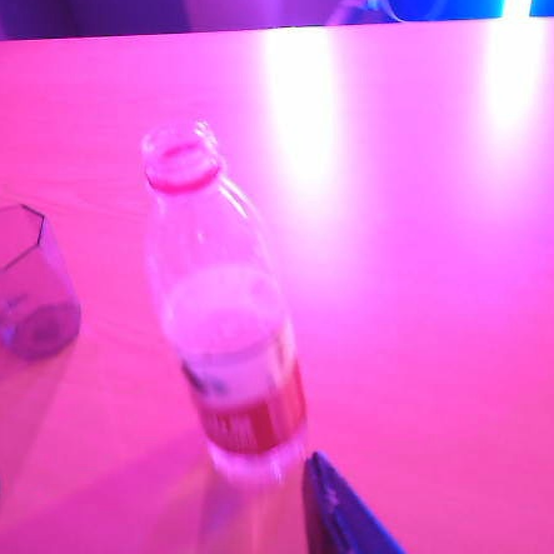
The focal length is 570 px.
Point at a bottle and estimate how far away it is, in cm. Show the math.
Position in the image: (218, 298)
Edge pixels: (161, 322), (278, 286)
Apparent span = √((278 − 161)² + (322 − 286)²) = 122 px
Actual span ≈ 5.8 cm
Depth = focal length × actual span / apparent span = 570 × 5.8 / 122 = 27.1 cm
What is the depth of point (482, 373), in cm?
37.7
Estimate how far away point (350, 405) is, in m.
0.377
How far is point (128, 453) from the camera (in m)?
0.383
